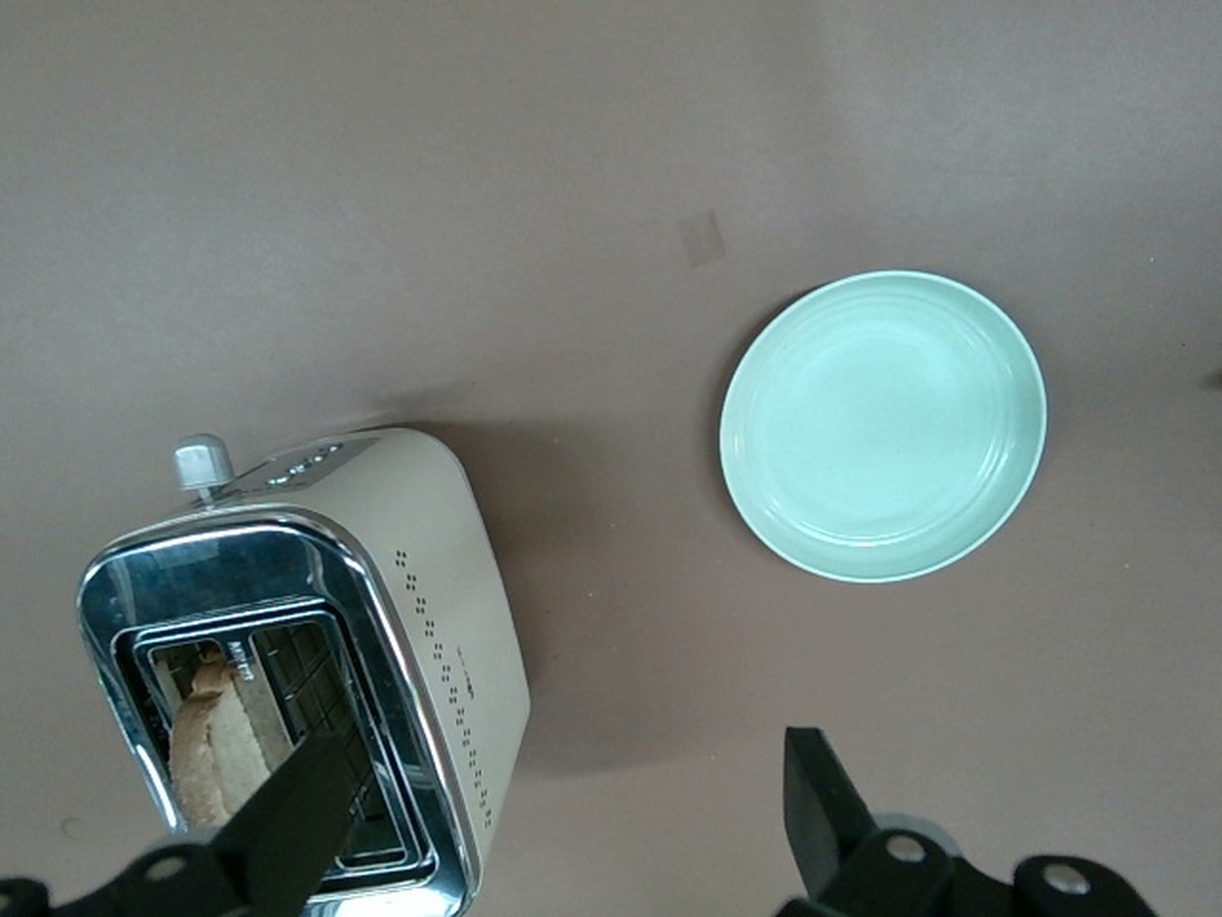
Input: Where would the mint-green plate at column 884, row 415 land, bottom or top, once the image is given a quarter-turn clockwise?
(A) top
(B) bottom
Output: B
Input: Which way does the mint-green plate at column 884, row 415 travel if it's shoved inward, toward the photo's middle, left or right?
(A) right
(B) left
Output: B
